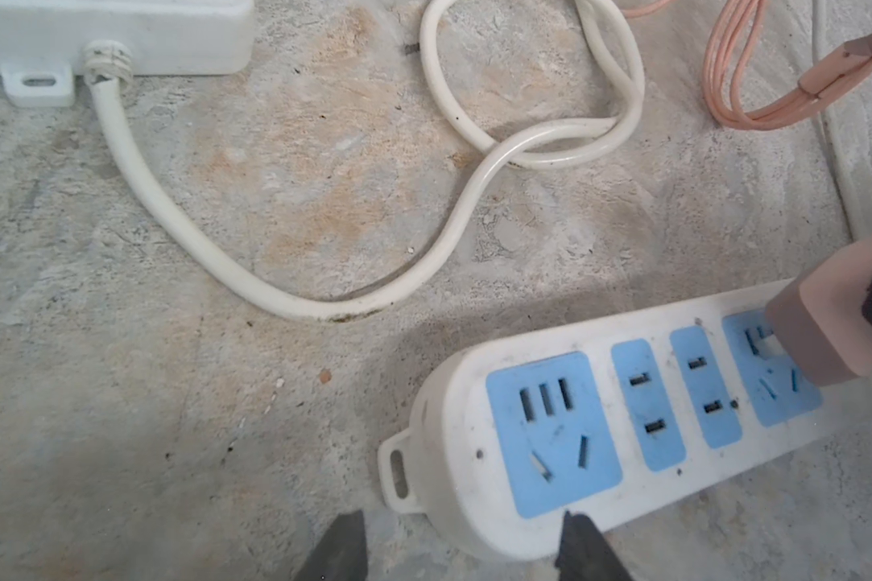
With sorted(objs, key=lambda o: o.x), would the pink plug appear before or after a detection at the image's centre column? after
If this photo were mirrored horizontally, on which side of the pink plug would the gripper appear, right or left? right
